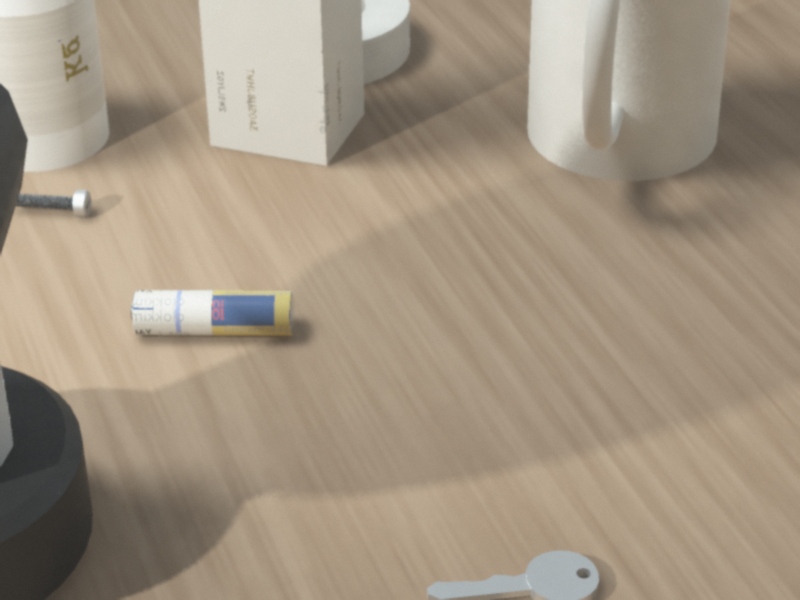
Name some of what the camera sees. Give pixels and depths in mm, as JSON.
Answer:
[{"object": "key", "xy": [535, 583], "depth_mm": 501}, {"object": "battery", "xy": [213, 313], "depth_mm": 590}]

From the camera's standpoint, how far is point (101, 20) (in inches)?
30.69

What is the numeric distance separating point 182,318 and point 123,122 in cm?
14.5

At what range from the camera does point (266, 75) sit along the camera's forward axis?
0.668 meters

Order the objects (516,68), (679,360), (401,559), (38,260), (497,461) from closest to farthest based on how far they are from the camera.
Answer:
(401,559), (497,461), (679,360), (38,260), (516,68)

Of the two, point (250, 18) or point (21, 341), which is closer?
point (21, 341)

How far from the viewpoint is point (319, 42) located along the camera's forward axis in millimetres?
653

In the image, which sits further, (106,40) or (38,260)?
(106,40)

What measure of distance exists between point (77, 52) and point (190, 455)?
18.3 cm

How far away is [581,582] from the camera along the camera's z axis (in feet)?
1.645

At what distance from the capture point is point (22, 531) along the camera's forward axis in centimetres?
48.0

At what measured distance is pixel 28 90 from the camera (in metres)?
0.663

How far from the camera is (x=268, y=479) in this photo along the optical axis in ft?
1.777

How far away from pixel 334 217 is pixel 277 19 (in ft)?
0.236

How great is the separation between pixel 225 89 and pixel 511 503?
21.9 centimetres

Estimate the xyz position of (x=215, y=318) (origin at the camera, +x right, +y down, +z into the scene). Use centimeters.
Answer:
(-5.8, 0.6, 59.0)

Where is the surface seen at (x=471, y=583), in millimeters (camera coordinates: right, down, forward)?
(19, 76, 502)

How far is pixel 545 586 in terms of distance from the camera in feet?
1.642
